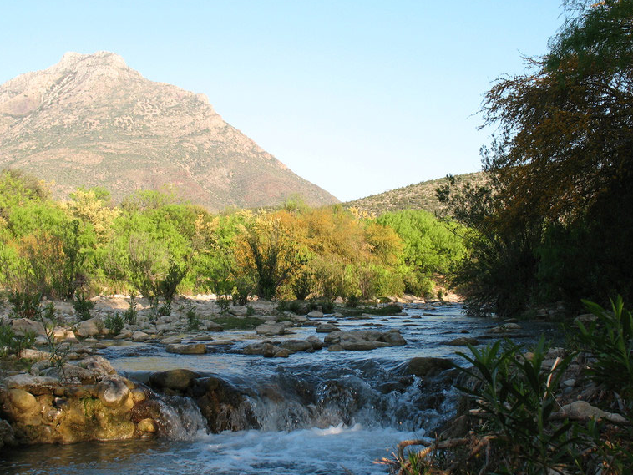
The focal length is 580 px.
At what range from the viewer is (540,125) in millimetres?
12135

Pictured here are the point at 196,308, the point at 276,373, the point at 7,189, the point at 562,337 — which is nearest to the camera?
the point at 276,373

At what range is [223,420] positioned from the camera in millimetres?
7124

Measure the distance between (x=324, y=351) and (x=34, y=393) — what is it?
530cm

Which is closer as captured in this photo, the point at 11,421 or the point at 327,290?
the point at 11,421

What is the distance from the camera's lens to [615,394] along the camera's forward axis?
10.7ft

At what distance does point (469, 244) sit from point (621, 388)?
16207mm

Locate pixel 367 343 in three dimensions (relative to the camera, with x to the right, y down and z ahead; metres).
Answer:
(0.94, 2.00, 10.93)

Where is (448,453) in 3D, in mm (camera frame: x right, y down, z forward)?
(811, 1330, 3567)

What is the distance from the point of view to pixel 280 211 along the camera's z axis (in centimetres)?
3776

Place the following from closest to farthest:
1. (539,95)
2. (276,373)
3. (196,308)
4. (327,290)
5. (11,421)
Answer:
1. (11,421)
2. (276,373)
3. (539,95)
4. (196,308)
5. (327,290)

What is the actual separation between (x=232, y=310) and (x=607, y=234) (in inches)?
406

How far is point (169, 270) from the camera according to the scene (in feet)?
70.4

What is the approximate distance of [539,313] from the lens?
50.7 ft

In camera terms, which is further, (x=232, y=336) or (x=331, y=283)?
(x=331, y=283)

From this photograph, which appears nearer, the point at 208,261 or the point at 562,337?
the point at 562,337

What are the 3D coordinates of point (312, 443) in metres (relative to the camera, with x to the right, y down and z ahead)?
(-0.04, 2.35, 6.56)

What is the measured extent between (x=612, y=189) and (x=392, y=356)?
20.7 ft

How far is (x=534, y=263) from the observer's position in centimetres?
1630

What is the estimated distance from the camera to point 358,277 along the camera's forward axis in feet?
88.9

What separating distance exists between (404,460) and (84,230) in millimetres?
28300

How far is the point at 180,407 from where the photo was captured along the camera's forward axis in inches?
277

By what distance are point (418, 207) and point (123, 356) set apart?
171 feet
